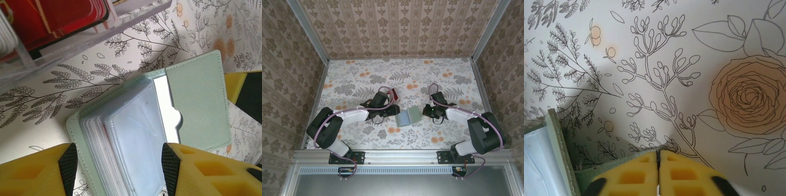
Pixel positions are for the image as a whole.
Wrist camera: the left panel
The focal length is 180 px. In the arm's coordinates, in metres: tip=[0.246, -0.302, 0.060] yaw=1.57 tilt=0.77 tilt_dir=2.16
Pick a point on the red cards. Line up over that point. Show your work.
Red cards: pixel (68, 1)
Going straight down, the gripper lands at: (86, 134)
Error right in the picture ≈ -0.032 m
Error up in the picture ≈ 0.065 m
Picture right, in the arm's axes = (cos(yaw), sin(yaw)) = (cos(1.57), sin(1.57)) = (0.001, 1.000)
Picture up, in the arm's axes = (-sin(yaw), cos(yaw)) = (-1.000, 0.001)
Move = error right * picture right + error up * picture up = -0.032 * (0.001, 1.000) + 0.065 * (-1.000, 0.001) = (-0.065, -0.032) m
Target = tip + move = (0.246, -0.302) + (-0.065, -0.032) = (0.181, -0.334) m
Distance to move = sqrt((-0.065)^2 + (-0.032)^2) = 0.072 m
Lined up to begin with (within 0.02 m)? 0.072 >= 0.02, so no
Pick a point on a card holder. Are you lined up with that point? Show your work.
Card holder: pixel (151, 126)
Going straight down, the gripper lands at: (86, 134)
Error right in the picture ≈ 0.053 m
Error up in the picture ≈ -0.002 m
Picture right, in the arm's axes = (cos(yaw), sin(yaw)) = (cos(1.57), sin(1.57)) = (0.001, 1.000)
Picture up, in the arm's axes = (-sin(yaw), cos(yaw)) = (-1.000, 0.001)
Move = error right * picture right + error up * picture up = 0.053 * (0.001, 1.000) + (-0.002) * (-1.000, 0.001) = (0.002, 0.053) m
Target = tip + move = (0.246, -0.302) + (0.002, 0.053) = (0.248, -0.249) m
Distance to move = sqrt(0.002^2 + 0.053^2) = 0.053 m
Lined up (within 0.02 m)? 0.053 >= 0.02, so no
